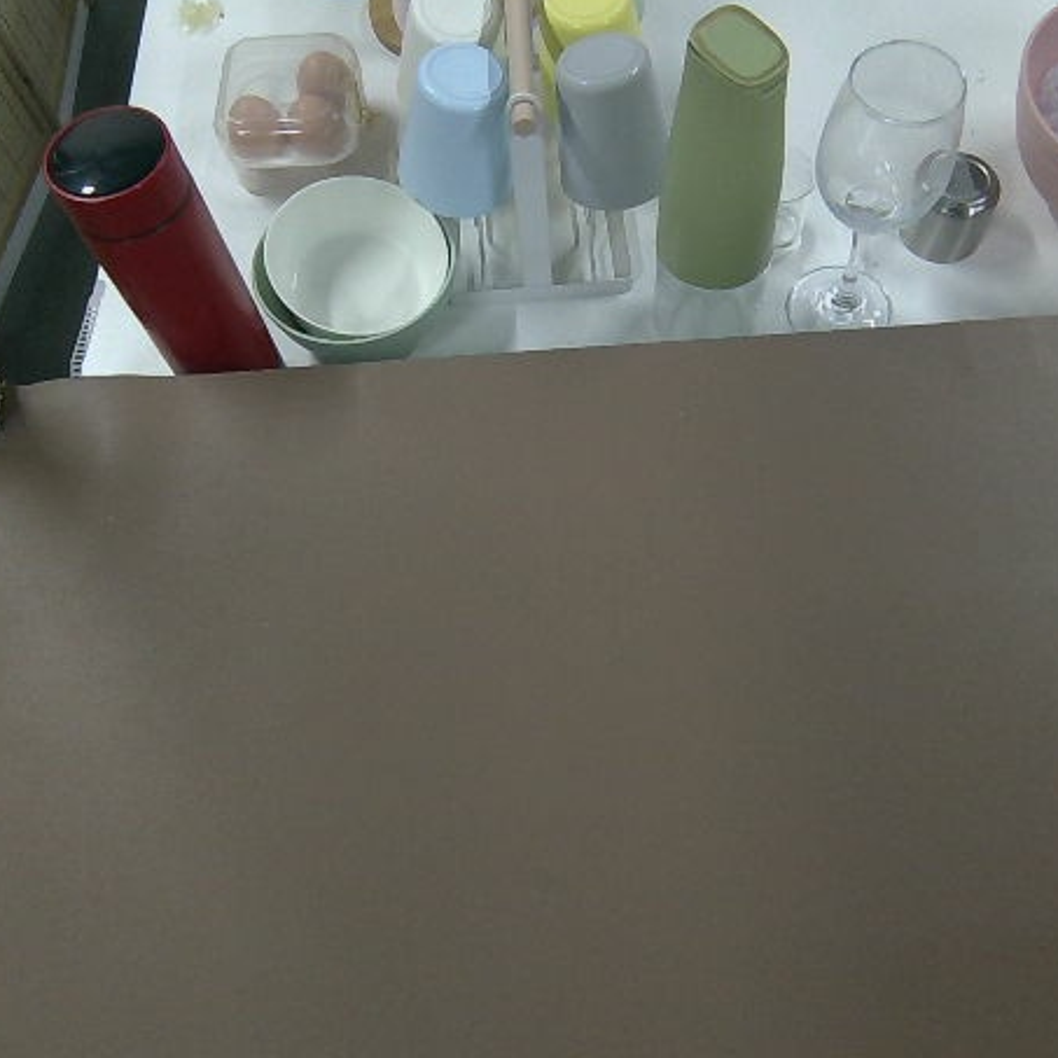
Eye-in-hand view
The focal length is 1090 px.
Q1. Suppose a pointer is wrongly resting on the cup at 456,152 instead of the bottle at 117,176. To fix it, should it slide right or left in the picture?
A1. left

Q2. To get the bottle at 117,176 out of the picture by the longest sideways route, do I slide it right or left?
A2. right

